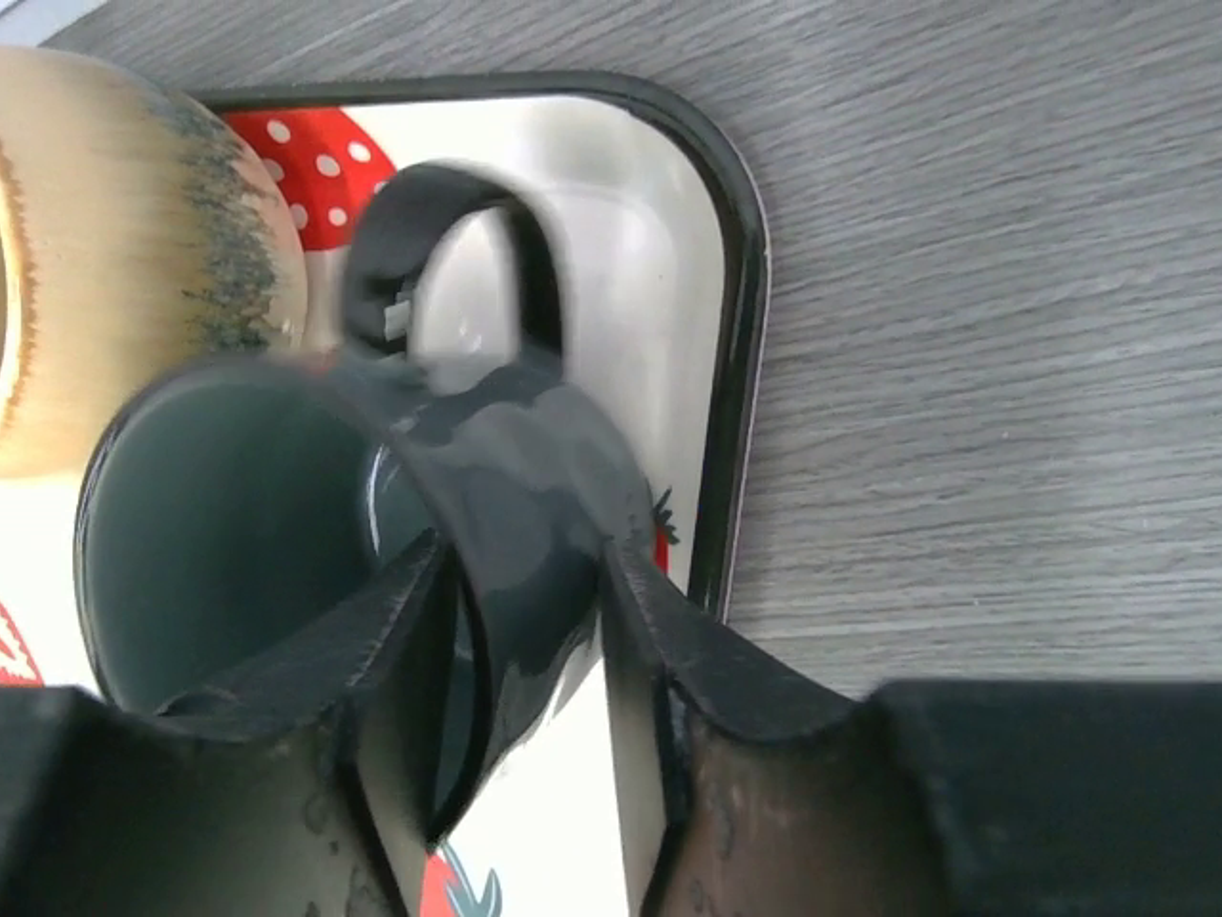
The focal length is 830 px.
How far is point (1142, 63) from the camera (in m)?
0.14
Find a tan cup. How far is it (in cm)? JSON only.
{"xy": [14, 251], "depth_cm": 15.0}
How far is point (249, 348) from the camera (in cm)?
19.2
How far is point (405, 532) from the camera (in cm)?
20.9
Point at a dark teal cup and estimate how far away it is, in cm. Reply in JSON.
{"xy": [222, 537], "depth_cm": 17.5}
